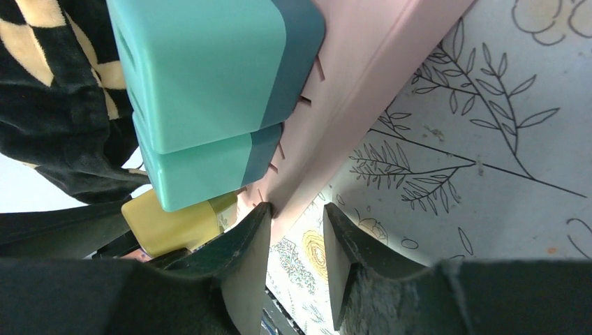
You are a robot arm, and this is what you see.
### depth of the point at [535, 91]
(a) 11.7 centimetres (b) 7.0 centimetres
b

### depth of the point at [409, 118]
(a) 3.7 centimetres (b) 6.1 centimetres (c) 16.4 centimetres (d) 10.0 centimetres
d

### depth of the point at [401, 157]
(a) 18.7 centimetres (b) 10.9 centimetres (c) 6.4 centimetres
b

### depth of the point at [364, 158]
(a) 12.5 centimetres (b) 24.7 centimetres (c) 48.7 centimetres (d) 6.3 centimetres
a

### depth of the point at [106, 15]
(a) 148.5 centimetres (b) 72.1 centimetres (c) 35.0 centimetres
c

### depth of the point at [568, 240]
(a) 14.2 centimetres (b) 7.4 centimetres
b

